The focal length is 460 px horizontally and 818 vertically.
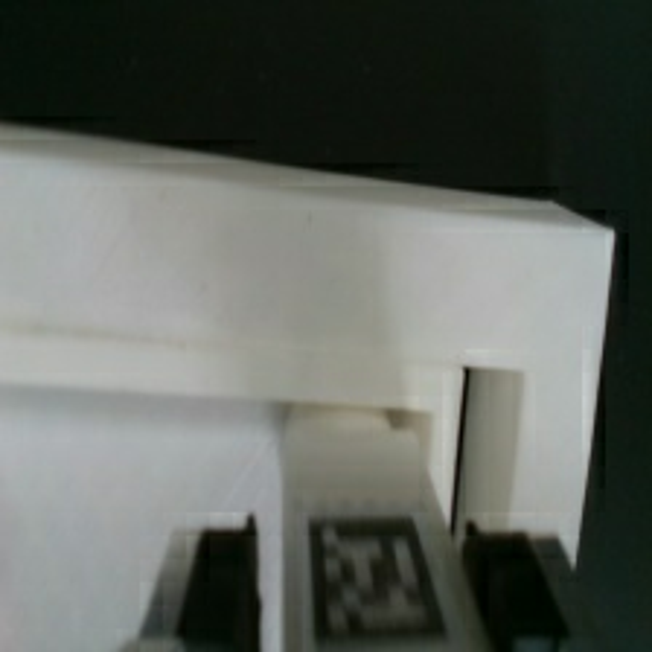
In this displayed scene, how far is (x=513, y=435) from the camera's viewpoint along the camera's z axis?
119 millimetres

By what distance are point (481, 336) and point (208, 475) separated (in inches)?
2.83

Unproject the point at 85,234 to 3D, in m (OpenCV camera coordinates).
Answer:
(-0.047, -0.009, 0.088)

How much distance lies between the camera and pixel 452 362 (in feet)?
0.367

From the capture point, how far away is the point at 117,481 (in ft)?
0.385

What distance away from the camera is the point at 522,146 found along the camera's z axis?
0.431 ft

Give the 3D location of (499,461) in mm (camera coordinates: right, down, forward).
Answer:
(45, 21, 123)

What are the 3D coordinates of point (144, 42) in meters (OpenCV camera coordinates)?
(-0.047, -0.039, 0.116)

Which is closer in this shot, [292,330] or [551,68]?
[292,330]

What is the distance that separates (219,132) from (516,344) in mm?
81

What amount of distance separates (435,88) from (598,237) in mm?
46

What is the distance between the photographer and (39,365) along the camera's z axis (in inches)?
3.57

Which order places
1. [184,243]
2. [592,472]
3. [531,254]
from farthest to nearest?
[592,472] > [531,254] > [184,243]

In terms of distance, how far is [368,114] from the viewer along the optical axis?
0.409 ft

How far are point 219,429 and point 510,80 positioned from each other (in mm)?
95

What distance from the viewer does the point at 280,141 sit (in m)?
0.123

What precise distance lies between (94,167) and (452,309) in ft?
0.263

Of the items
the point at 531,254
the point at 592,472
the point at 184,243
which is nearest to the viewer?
the point at 184,243

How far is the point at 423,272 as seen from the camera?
10.7 cm

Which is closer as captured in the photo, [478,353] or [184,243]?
[184,243]

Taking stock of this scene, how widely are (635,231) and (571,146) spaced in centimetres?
2.7

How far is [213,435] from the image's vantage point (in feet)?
0.387

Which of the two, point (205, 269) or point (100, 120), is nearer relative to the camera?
point (205, 269)
